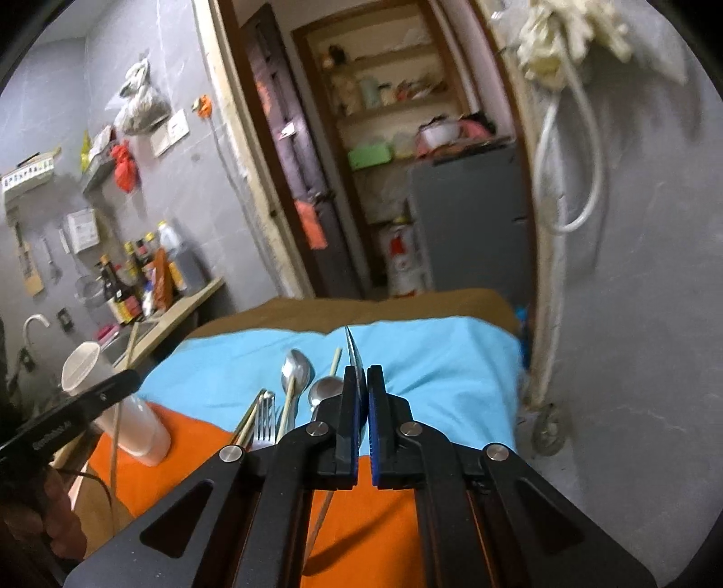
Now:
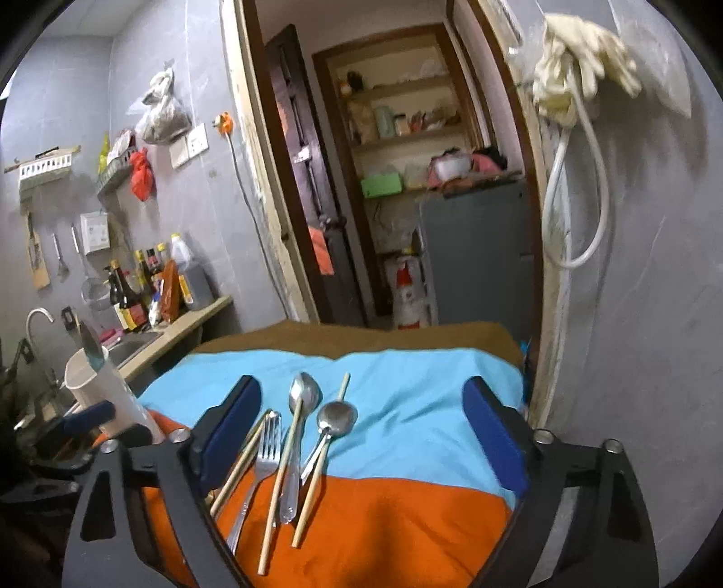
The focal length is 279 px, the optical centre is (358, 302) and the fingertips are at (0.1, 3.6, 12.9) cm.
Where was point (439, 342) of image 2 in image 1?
[431, 311]
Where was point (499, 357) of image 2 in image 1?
[494, 324]
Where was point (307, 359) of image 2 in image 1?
[298, 336]
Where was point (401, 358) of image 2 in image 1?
[393, 329]
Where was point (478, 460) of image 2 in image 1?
[477, 434]
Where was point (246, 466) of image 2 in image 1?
[242, 450]
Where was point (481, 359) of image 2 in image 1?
[475, 327]
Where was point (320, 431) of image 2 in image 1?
[312, 409]
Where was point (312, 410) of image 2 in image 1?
[304, 388]
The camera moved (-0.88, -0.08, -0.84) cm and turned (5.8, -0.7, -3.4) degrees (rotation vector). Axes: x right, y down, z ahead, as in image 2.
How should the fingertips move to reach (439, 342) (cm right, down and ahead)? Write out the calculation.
Match in image 1: (431, 311)
Lens distortion: small
With the camera's turn undone = (431, 311) rotated by (-5.8, 0.7, 3.4) degrees = (434, 344)
Parallax in x = 434 - 439 = -5 px, too small to triangulate
Depth by eye ≈ 31.2 cm
Right of the camera ≈ 9.4 cm
Down from the camera ≈ 4.7 cm
Offset = (right, down, depth) - fingertips = (9.4, 4.7, 31.2) - (0.1, 3.6, 12.9) = (9.3, 1.1, 18.3) cm
Would the fingertips close on that exact spot? no
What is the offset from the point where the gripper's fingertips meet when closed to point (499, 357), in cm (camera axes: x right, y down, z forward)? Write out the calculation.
Match in image 1: (494, 324)
Lens distortion: too large to triangulate
Depth by eye ≈ 26.6 cm
Right of the camera ≈ 15.1 cm
Down from the camera ≈ 5.9 cm
Offset = (right, down, depth) - fingertips = (15.1, 5.9, 26.6) - (0.1, 3.6, 12.9) = (15.0, 2.3, 13.7) cm
Would the fingertips close on that exact spot? no
